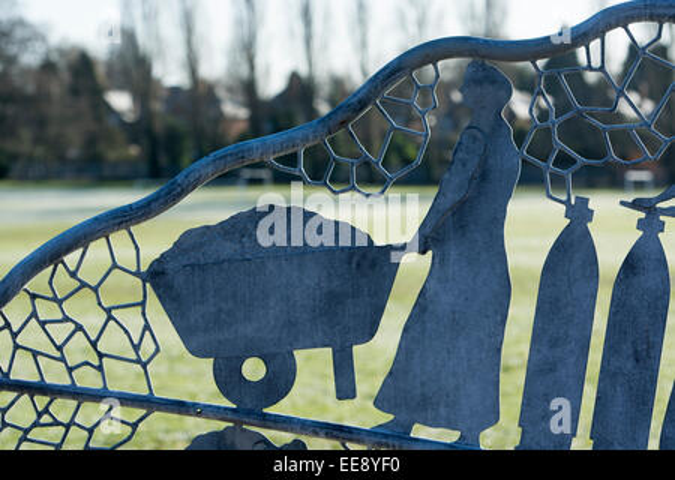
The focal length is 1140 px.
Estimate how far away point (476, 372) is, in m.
2.040
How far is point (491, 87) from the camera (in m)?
2.007
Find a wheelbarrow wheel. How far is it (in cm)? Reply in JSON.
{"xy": [260, 387], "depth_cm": 213.3}
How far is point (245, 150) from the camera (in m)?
2.055
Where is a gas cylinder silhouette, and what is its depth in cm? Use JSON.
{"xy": [560, 338], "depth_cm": 201.2}
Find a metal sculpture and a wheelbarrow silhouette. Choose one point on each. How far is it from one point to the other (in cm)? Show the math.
Metal sculpture: pixel (450, 290), depth ≈ 202.5 cm
Wheelbarrow silhouette: pixel (273, 300), depth ≈ 208.9 cm
Gap across the image ≈ 31.9 cm
Depth gap = 208.9 − 202.5 = 6.4 cm
Straight-line distance = √(gap across the image² + depth gap²) = √(31.9² + 6.4²) = 32.5 cm
